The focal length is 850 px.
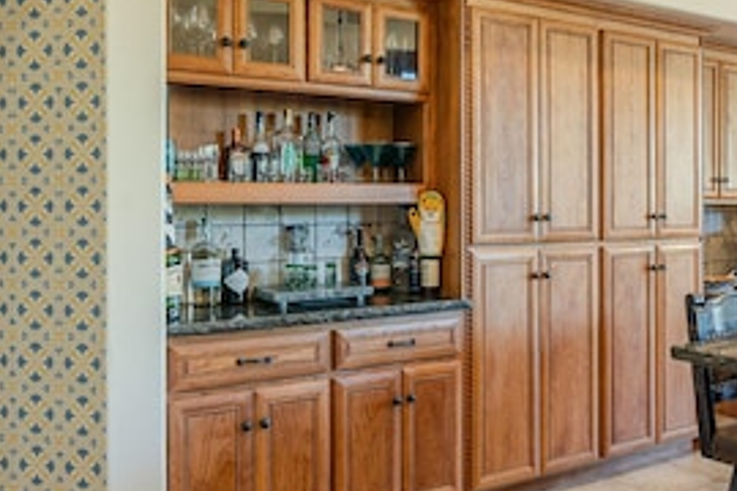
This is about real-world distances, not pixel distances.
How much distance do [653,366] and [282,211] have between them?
198 centimetres

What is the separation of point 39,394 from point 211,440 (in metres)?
0.56

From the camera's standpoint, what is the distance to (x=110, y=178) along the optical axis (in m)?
2.72

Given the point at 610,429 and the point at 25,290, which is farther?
the point at 610,429

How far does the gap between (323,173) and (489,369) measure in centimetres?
110

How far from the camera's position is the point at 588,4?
12.5 feet

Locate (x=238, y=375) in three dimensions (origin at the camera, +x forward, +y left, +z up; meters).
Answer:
(3.08, 0.43, -0.44)

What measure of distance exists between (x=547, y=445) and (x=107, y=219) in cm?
216

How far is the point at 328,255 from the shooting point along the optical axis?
12.7ft

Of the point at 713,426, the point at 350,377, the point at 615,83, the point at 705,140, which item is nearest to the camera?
the point at 713,426

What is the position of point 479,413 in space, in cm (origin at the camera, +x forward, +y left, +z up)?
(360, -48, -70)

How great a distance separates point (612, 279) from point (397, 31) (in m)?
1.56

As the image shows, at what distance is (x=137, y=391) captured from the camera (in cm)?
280

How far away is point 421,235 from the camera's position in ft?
12.1

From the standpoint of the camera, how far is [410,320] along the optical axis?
344 centimetres

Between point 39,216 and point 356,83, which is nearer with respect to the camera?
point 39,216

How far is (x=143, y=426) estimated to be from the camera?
9.23 ft

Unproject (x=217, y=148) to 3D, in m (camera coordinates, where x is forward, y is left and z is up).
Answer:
(3.53, 0.58, 0.40)

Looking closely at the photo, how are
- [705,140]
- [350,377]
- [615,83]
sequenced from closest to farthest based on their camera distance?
[350,377] → [615,83] → [705,140]

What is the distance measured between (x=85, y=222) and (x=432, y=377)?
1.47 meters

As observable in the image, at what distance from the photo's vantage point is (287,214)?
378 cm

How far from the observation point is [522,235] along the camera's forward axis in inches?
145
